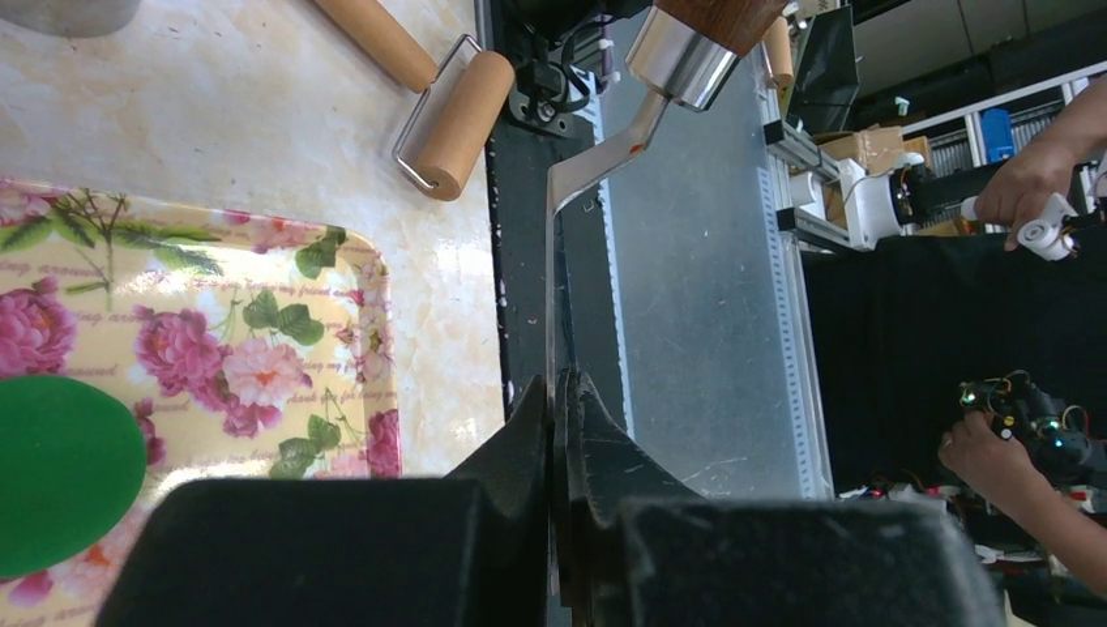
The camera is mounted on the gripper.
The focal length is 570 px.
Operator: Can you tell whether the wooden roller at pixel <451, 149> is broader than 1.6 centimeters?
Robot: yes
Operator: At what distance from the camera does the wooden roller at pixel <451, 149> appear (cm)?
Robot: I'd say 32.0 centimeters.
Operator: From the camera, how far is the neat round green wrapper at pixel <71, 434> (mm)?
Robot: It's 194 millimeters away.
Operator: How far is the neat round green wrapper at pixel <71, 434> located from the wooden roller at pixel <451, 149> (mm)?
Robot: approx 214 millimeters
